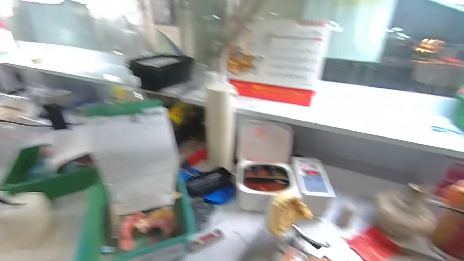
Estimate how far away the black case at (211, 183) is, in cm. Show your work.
Endpoints: (187, 190), (230, 172)
Actual span ≈ 10.9 cm
Span in the image = √((230 - 187)² + (190 - 172)²) = 47 px
Focal length ≈ 210 px
Depth = focal length · actual span / span in the image = 210 · 10.9 / 47 = 48.7 cm
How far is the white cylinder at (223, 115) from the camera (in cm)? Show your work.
Endpoints: (221, 73), (216, 167)
Actual span ≈ 22.8 cm
Span in the image = √((221 - 216)² + (167 - 73)²) = 94 px
Depth = focal length · actual span / span in the image = 210 · 22.8 / 94 = 50.9 cm
